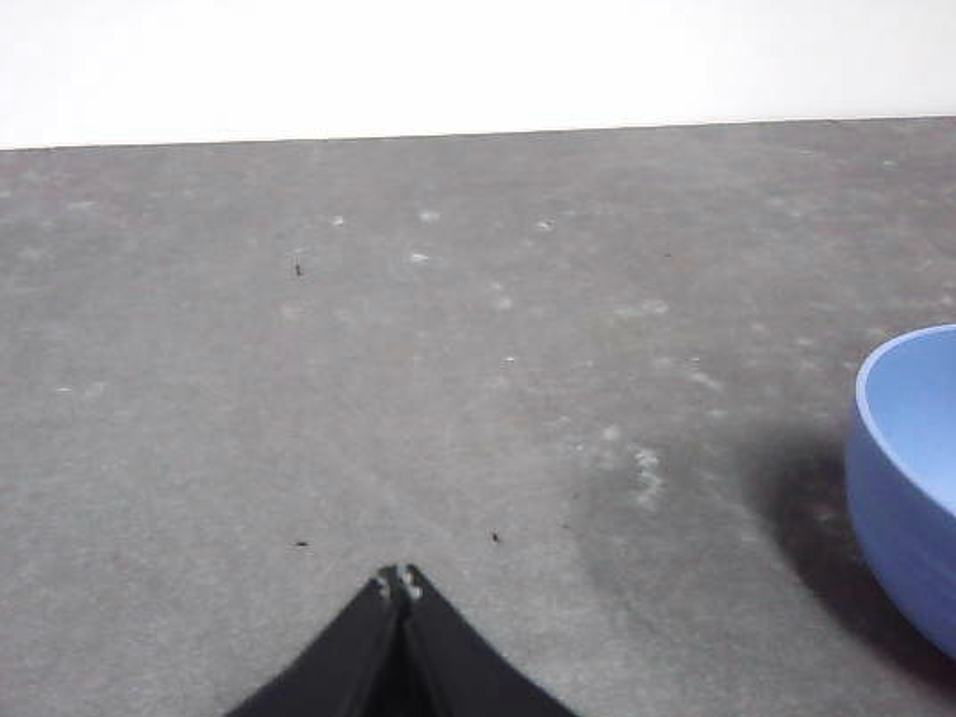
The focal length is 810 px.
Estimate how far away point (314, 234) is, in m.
0.55
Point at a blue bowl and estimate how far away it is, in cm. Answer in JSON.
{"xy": [906, 544], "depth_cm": 22.9}
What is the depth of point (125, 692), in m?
0.25
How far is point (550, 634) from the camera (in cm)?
27.0
